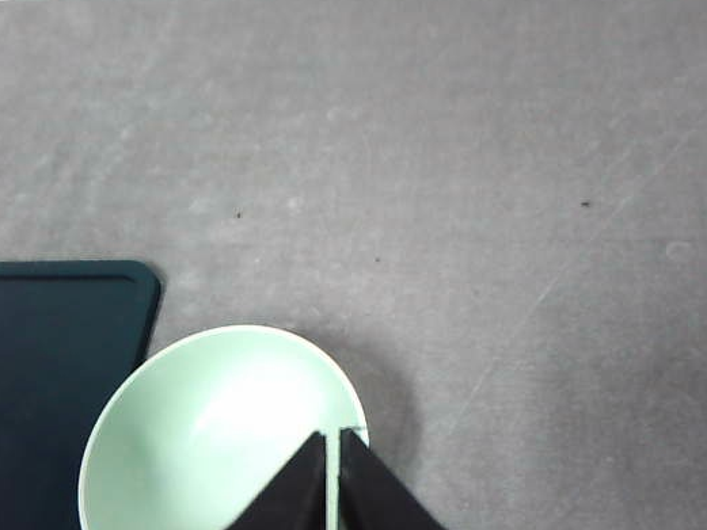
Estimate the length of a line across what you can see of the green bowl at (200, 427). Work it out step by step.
True size ≈ 13.8 cm
Opposite edges: (78, 485), (365, 428)
Size in the image = sqrt((365 - 78)^2 + (485 - 428)^2) = 293 px
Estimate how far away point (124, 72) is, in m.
0.53
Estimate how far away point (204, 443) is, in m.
0.35
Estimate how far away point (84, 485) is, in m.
0.29
